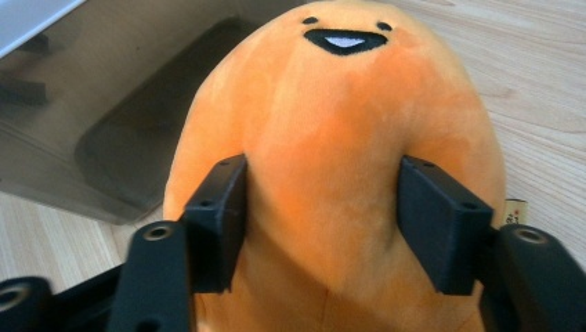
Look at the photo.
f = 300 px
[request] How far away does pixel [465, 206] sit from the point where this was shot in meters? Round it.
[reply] 0.07
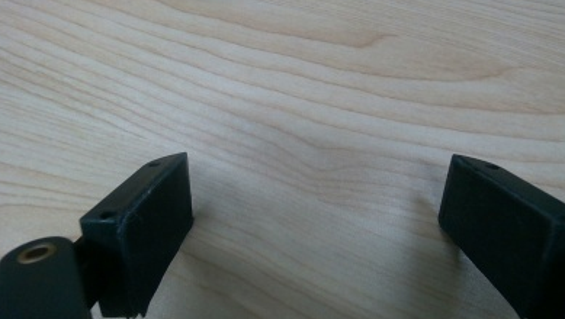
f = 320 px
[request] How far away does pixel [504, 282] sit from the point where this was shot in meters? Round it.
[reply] 0.07
